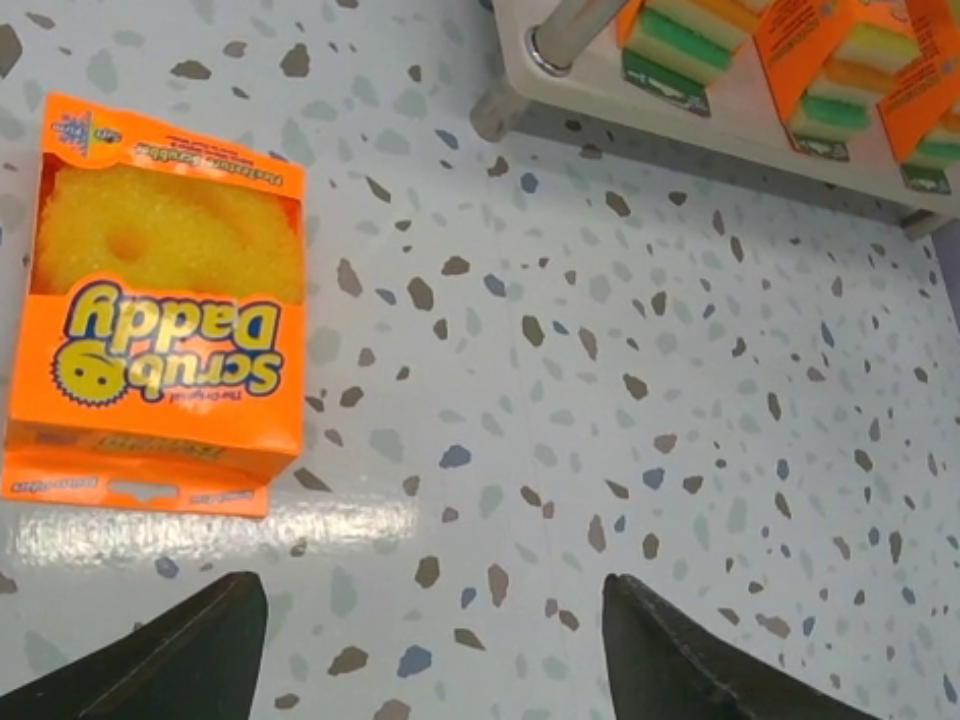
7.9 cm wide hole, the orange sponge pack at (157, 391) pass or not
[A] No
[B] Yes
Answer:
[A]
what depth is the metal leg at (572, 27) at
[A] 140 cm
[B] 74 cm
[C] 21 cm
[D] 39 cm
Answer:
[D]
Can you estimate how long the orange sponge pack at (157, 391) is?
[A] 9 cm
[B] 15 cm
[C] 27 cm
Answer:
[B]
